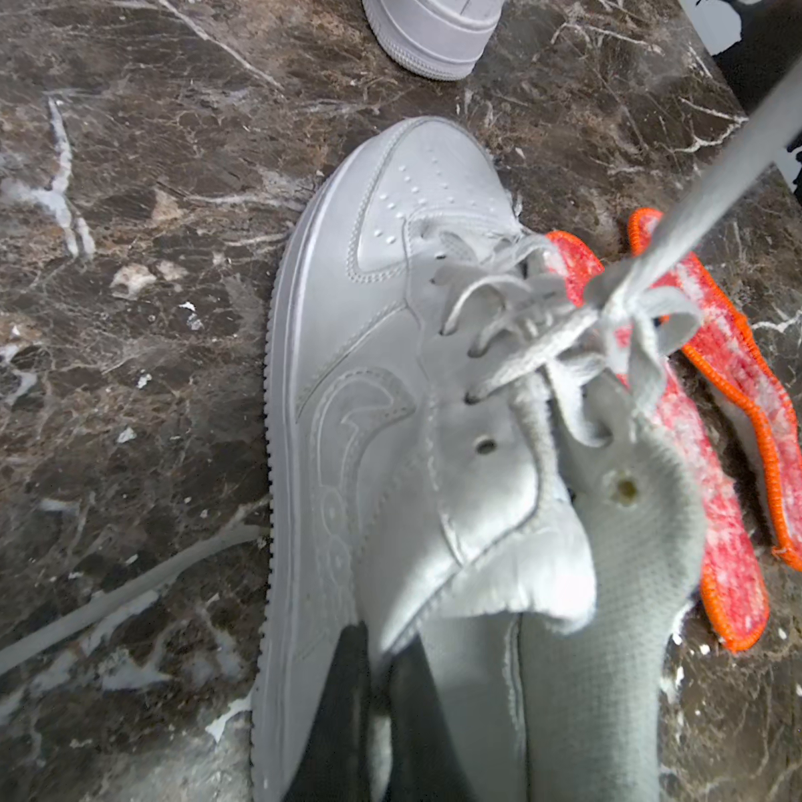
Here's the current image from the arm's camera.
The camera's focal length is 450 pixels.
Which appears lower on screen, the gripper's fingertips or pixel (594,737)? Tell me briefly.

In the camera image, pixel (594,737) appears lower than the gripper's fingertips.

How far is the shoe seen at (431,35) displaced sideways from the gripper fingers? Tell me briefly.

Around 3.6cm right.

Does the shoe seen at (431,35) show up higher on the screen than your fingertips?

Yes.

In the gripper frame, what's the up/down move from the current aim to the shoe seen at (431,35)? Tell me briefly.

Roughly 14.1cm up.

